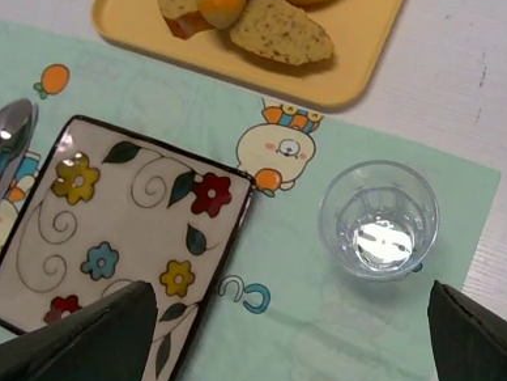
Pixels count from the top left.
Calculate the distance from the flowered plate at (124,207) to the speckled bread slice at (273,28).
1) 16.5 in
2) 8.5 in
2

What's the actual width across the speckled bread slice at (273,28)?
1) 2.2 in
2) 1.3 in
1

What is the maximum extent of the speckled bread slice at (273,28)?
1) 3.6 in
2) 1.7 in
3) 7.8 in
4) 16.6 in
1

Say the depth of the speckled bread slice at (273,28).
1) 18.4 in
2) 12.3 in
1

